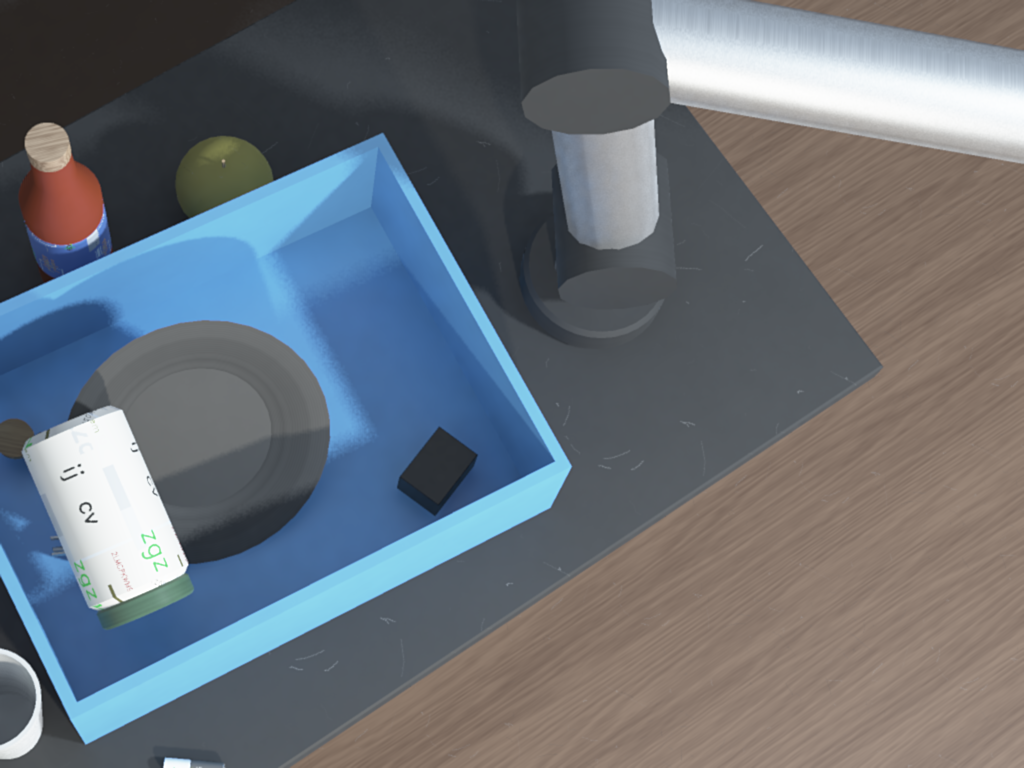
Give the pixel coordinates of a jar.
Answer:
(108, 516)

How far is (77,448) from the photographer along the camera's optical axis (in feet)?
4.540

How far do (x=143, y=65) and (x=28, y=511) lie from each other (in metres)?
0.723

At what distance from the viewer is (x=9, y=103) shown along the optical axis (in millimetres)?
2007

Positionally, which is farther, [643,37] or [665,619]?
[665,619]

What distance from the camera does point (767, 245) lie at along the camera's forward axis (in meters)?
1.683

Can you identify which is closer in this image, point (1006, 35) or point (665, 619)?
point (665, 619)

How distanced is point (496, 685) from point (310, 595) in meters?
1.041

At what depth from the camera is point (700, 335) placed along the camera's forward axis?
5.414 feet

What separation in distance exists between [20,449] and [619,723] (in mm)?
1111

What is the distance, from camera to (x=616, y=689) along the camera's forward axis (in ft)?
8.037

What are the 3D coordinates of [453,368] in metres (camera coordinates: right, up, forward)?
(-0.047, 0.013, 1.613)

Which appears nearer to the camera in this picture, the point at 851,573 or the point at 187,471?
the point at 187,471

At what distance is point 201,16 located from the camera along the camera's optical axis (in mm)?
2099

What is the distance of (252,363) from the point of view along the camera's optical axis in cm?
148.8

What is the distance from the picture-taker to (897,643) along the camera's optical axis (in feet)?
8.232

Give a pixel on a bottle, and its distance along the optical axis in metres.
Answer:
(61, 206), 1.446 metres

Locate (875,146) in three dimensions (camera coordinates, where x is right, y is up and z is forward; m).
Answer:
(0.496, 0.324, 2.725)

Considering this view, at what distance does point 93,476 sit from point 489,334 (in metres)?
0.314
